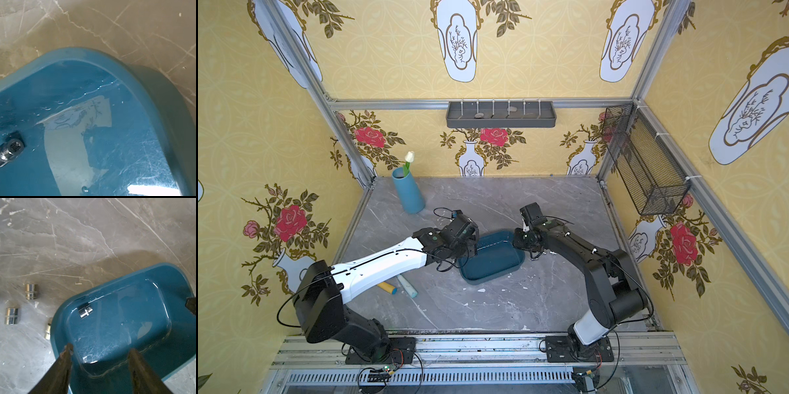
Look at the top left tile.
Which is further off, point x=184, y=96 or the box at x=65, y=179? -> the box at x=65, y=179
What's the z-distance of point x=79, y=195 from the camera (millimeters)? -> around 213 millimeters
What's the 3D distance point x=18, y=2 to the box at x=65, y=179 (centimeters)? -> around 14.9 centimeters
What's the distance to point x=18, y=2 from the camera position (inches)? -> around 9.0 inches
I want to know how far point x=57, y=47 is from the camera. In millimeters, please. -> around 211 millimeters
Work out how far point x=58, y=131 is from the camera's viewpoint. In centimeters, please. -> around 21.6 centimeters
